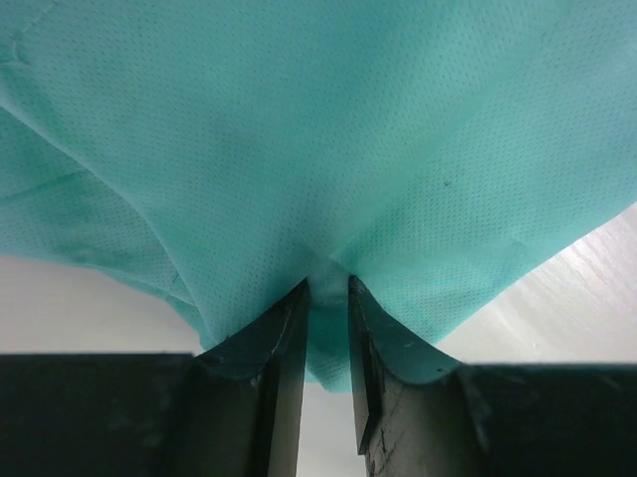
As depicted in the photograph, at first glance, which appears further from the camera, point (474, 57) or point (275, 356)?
point (474, 57)

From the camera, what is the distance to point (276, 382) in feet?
0.209

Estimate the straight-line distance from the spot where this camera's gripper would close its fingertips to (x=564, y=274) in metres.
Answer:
0.094

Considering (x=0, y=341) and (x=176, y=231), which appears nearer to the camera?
(x=176, y=231)

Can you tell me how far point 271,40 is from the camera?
0.099m

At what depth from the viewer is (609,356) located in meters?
0.185

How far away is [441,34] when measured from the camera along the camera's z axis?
0.098 m

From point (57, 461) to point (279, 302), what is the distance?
0.087 m

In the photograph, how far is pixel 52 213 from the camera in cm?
12.6

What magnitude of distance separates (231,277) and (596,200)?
123 millimetres

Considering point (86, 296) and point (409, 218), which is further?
point (86, 296)

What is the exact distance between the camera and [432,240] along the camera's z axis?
13.3 centimetres

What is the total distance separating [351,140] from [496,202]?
2.10 inches

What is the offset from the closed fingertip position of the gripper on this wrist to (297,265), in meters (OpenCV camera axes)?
(-0.010, -0.010, -0.019)

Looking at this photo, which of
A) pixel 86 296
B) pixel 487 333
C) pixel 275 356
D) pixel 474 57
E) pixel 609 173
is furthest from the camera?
pixel 487 333

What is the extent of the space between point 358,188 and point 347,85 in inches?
1.17

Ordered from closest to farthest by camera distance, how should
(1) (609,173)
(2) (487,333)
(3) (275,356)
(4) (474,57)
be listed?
(3) (275,356)
(4) (474,57)
(1) (609,173)
(2) (487,333)

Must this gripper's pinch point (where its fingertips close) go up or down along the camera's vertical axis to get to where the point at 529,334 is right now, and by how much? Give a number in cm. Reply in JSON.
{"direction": "down", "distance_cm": 2.4}

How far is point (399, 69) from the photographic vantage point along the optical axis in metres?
0.102

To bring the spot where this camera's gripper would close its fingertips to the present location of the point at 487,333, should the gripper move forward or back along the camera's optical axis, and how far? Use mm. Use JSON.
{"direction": "forward", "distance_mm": 23}

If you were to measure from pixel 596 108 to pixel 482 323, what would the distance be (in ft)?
0.307

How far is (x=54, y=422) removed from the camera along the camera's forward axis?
0.031m

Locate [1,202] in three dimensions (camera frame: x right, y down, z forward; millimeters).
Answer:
(-102, -12, 121)

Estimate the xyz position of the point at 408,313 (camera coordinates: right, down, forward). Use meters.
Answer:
(0.033, 0.029, 0.152)

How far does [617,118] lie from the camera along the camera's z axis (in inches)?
4.44

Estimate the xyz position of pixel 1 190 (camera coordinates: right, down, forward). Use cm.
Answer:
(-10.0, -1.5, 12.0)

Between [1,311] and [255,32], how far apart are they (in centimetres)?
14.9
